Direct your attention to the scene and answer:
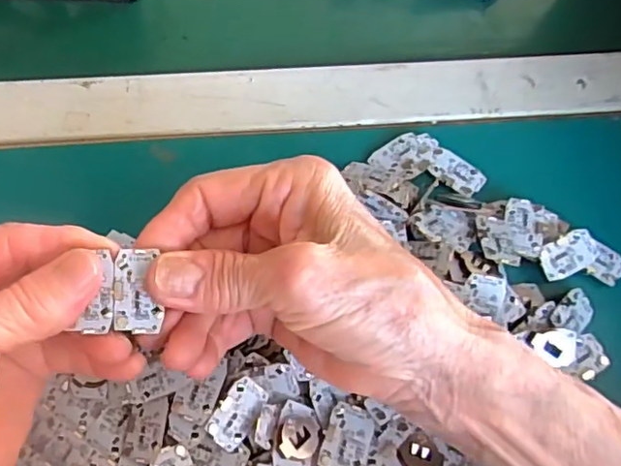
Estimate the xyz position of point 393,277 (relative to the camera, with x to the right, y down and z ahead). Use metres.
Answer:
(0.024, 0.014, 0.189)

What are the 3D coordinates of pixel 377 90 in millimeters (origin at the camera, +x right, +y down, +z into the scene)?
(35, -83, 347)

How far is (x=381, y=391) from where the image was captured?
21.1cm

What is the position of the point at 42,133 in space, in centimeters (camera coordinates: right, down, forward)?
(-14.9, -5.6, 29.5)

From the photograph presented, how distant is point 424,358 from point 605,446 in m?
0.069

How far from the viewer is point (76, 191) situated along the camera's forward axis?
0.308 metres

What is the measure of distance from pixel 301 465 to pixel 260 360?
4.5 cm

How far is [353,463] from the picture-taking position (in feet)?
0.794

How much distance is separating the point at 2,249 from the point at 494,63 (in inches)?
12.00

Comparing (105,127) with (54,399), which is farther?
(105,127)

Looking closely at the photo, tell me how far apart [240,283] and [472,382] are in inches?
3.16

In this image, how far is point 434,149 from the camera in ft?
1.085

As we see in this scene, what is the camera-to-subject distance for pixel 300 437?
0.796 feet

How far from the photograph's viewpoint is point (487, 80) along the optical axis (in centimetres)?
36.6

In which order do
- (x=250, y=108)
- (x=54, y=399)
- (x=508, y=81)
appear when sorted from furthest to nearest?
(x=508, y=81), (x=250, y=108), (x=54, y=399)

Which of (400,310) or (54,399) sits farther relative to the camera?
(54,399)

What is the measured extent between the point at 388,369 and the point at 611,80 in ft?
0.901

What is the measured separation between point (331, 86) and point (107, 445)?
0.228m

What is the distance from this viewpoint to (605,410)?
8.54 inches

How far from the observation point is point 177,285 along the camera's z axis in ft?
0.633

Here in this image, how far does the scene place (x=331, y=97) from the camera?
33.8 cm

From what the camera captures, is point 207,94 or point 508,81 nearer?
point 207,94

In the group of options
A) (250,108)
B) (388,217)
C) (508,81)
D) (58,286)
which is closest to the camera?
(58,286)
